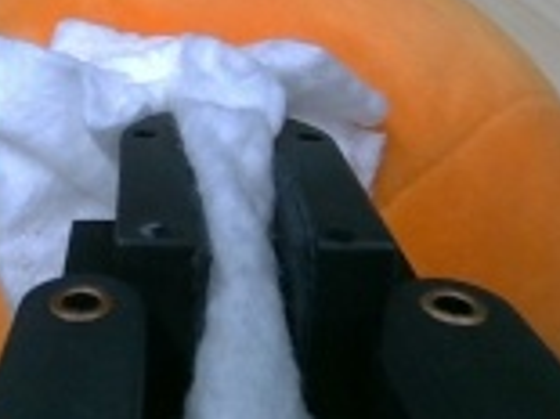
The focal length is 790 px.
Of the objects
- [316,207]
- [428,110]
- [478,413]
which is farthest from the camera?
[428,110]

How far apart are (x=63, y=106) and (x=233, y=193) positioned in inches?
0.90

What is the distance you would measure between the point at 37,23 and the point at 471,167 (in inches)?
2.63

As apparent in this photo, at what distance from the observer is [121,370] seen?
6.0 centimetres

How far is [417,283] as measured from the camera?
0.076 m

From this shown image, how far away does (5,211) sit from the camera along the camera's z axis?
0.300ft

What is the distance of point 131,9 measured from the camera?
119 millimetres

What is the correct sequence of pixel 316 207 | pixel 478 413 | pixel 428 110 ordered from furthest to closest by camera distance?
pixel 428 110
pixel 316 207
pixel 478 413

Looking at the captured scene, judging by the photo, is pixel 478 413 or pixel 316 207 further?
pixel 316 207

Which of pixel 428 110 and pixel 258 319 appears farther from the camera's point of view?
pixel 428 110

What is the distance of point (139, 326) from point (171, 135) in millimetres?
31

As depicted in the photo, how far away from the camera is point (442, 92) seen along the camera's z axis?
10.7 centimetres

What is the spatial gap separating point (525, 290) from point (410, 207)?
2.2 cm

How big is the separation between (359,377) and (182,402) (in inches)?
0.66

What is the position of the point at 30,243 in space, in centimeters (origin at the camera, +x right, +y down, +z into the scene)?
(-3.0, 0.4, 9.3)

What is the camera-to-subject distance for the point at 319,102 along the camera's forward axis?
109 millimetres

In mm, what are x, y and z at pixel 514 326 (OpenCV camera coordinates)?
(19, 9, 70)

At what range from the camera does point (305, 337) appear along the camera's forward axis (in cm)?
7.8

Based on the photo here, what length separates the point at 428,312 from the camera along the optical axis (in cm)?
7.2

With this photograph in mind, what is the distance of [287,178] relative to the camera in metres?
0.088

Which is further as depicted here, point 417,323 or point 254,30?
point 254,30

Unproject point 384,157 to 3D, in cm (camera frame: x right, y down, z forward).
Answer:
(1.4, -0.7, 11.0)
